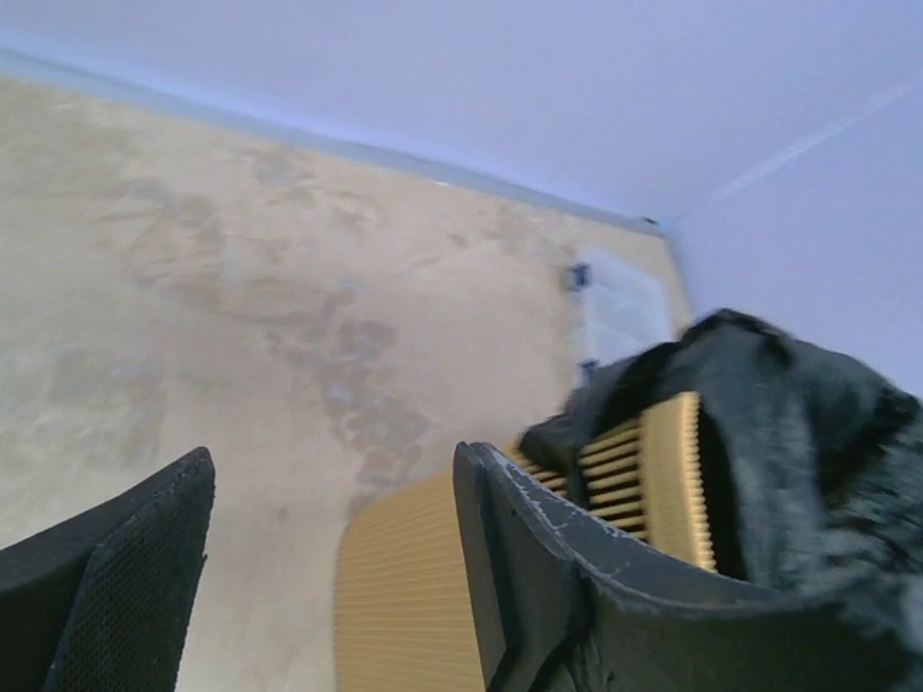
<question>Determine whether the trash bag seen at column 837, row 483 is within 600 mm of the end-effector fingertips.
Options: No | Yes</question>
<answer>Yes</answer>
